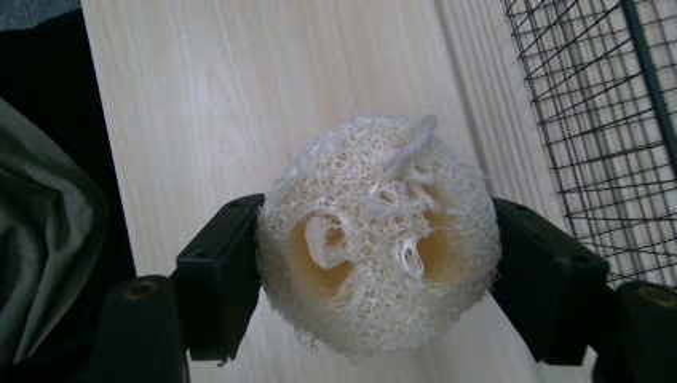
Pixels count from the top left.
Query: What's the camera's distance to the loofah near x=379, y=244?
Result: The camera is 2.9 inches from the loofah near x=379, y=244.
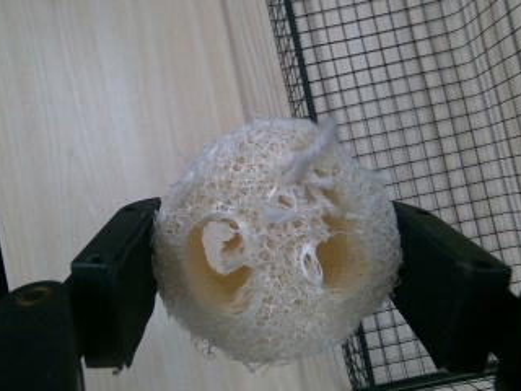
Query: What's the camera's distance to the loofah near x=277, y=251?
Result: The camera is 2.9 inches from the loofah near x=277, y=251.
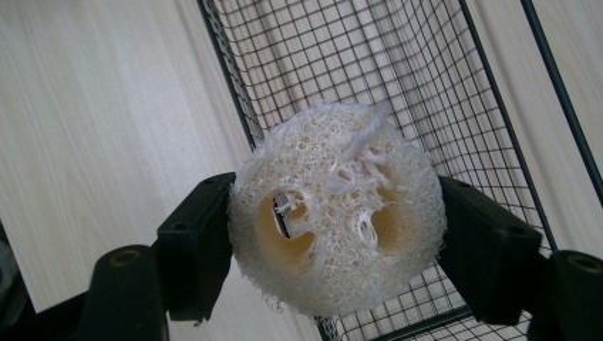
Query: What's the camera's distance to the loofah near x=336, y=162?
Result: The camera is 2.8 inches from the loofah near x=336, y=162.
